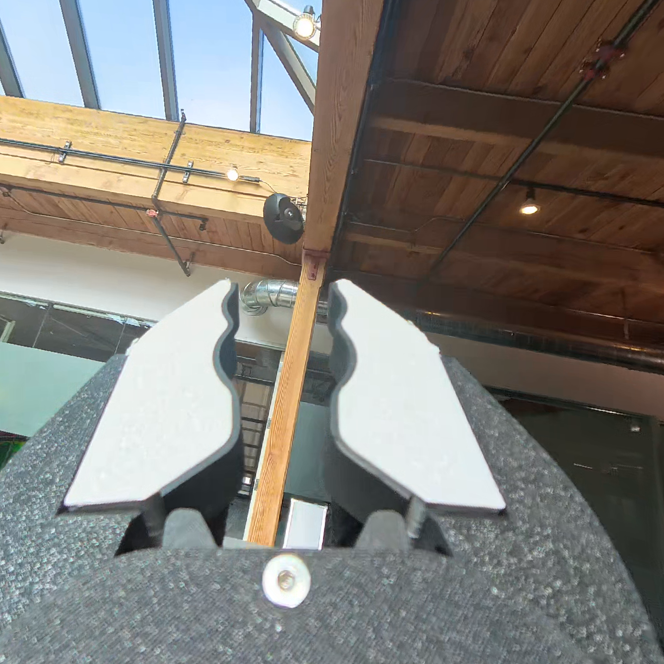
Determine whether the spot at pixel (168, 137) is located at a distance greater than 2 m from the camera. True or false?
True
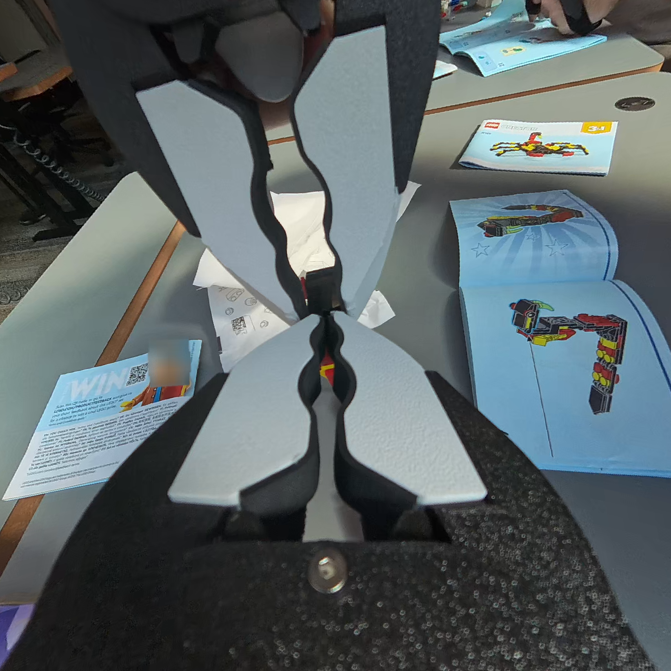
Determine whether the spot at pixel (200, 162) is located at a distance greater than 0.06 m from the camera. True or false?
True
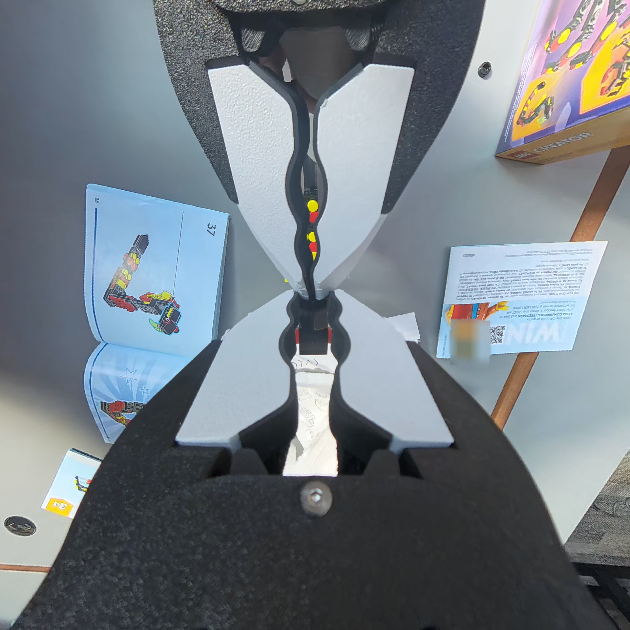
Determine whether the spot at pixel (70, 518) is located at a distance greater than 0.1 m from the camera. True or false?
True
